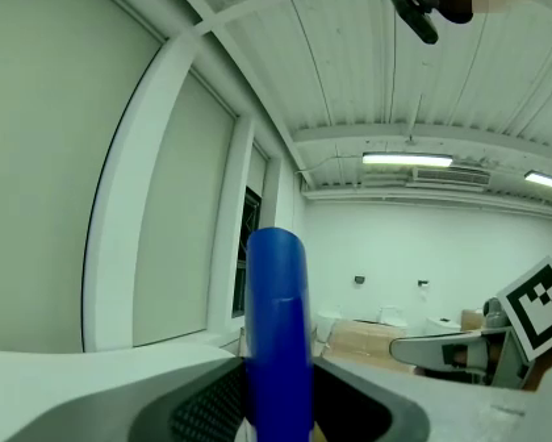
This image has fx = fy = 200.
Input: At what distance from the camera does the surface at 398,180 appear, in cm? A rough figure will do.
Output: 295 cm
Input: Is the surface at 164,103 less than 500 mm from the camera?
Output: no
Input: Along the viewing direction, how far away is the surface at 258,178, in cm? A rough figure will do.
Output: 248 cm
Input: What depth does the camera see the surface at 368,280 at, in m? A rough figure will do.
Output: 3.00 m
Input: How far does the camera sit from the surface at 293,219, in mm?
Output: 3094 mm
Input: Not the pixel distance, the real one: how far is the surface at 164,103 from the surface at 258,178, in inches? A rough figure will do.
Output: 59 in
